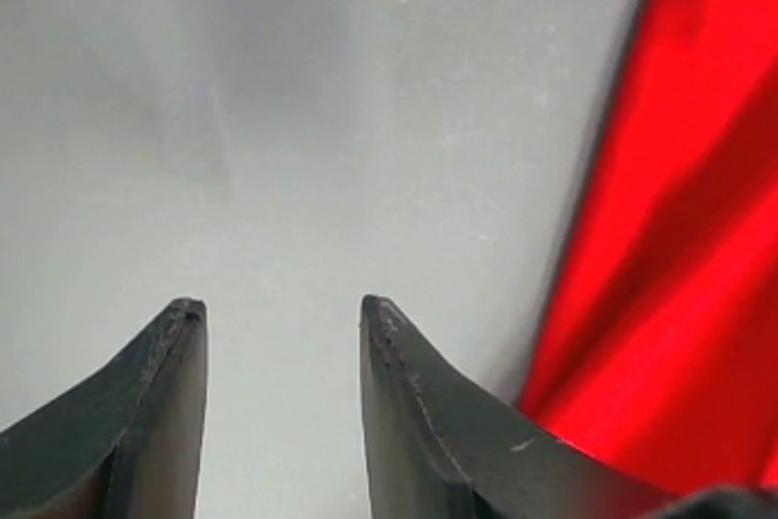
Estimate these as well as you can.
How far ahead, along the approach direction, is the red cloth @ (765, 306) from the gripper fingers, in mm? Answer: 39mm
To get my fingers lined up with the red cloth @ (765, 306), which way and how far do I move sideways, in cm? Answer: 12.0cm to the right
